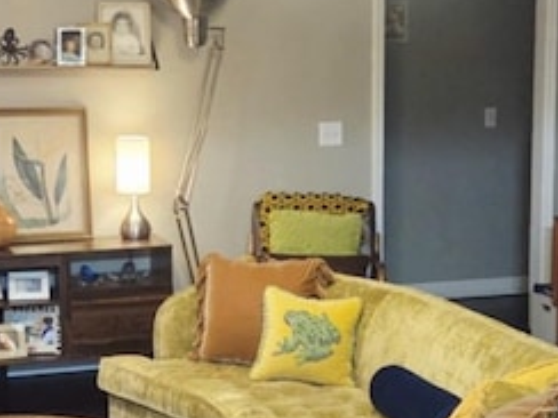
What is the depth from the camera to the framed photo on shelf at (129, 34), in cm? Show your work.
Edges: (126, 1), (126, 66)
Actual size across the view ~ 33.8 cm
Size in the image = 66 - 1 = 65 px
Focal length ~ 1080 px
Depth = focal length * actual size / size in the image = 1080 * 33.8 / 65 = 561.6 cm
